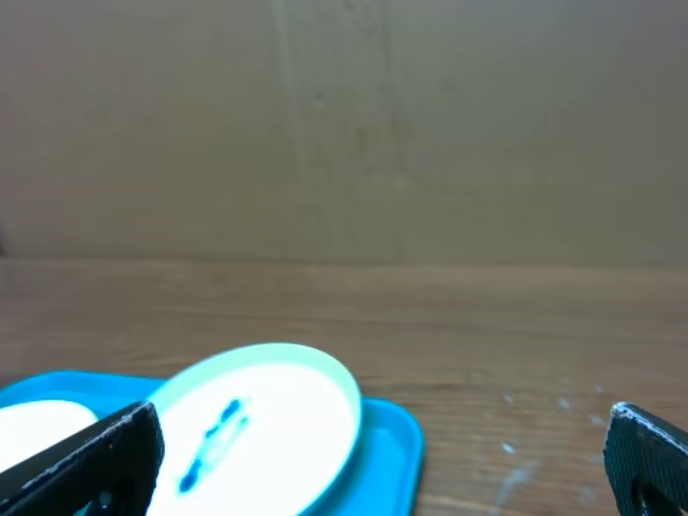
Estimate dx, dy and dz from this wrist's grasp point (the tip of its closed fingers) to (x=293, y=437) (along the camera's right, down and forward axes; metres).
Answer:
(-0.045, 0.100, 0.258)

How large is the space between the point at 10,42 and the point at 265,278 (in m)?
0.553

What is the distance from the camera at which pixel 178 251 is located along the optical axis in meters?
0.803

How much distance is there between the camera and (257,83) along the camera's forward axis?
0.638 meters

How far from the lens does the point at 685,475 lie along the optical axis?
0.067 meters

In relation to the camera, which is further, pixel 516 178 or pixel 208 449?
pixel 516 178

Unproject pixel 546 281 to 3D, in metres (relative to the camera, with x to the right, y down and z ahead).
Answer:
(0.246, 0.029, 0.544)

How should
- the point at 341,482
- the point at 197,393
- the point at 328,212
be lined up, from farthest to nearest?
the point at 328,212 > the point at 197,393 > the point at 341,482

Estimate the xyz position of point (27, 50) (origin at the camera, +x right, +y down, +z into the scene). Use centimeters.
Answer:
(-48.8, -32.1, 75.5)

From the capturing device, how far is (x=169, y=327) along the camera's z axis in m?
0.578

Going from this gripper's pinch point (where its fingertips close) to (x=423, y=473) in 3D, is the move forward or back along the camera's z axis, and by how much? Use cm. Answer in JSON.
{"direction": "forward", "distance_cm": 22.4}

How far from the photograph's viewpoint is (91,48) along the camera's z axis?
0.711 metres

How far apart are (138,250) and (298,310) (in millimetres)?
407

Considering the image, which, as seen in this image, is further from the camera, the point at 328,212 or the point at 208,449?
the point at 328,212

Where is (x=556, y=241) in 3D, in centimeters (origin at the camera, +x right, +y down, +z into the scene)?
(26.8, -2.1, 56.5)

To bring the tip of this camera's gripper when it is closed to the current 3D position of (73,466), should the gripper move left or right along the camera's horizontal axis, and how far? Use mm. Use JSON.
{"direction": "left", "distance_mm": 48}

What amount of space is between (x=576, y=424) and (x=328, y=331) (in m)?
0.266

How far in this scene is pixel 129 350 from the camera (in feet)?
1.775

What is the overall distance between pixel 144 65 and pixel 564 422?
0.700m

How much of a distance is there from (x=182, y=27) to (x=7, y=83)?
362 mm

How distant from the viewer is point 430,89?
1.825ft

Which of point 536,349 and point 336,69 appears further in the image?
point 336,69

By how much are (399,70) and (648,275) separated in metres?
0.387

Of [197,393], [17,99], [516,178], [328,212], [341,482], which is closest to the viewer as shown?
[341,482]

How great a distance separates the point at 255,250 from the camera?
0.742 meters

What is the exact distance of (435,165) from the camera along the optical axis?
0.588 meters

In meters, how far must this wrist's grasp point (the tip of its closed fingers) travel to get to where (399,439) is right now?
0.269
